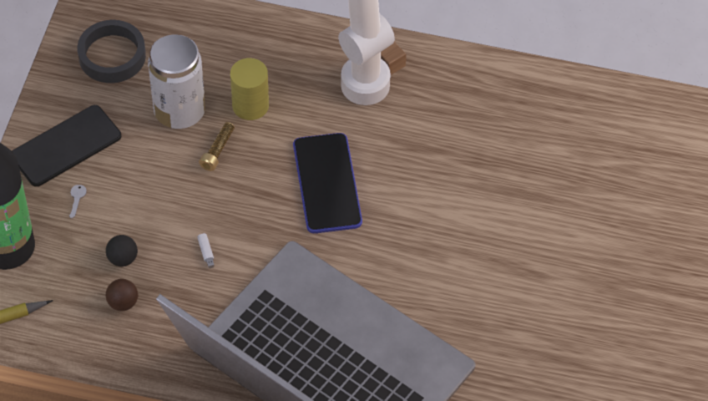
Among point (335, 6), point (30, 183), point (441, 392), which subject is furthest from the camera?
point (335, 6)

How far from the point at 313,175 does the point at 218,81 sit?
0.706 feet

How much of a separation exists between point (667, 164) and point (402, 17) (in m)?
1.178

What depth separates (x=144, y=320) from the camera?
9.120 feet

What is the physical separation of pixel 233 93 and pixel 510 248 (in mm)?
443

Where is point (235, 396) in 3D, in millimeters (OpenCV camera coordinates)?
(-152, 252, 2718)

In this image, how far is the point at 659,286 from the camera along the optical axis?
2.816 meters

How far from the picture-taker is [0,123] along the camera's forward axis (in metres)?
3.866

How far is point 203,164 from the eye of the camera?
9.535ft

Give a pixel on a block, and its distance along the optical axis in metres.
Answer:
(394,58), 2.985 metres

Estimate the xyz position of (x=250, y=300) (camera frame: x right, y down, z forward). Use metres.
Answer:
(-0.137, 0.132, 2.784)

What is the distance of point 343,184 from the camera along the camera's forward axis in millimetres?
2893

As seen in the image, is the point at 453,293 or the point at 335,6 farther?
the point at 335,6

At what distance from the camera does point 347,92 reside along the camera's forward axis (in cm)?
296.6

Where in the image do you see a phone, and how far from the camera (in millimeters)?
[327, 183], 2893 millimeters

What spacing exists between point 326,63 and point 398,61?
0.350 feet

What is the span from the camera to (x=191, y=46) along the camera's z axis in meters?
2.866

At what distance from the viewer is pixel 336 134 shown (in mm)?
2938

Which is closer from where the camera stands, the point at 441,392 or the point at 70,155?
the point at 441,392
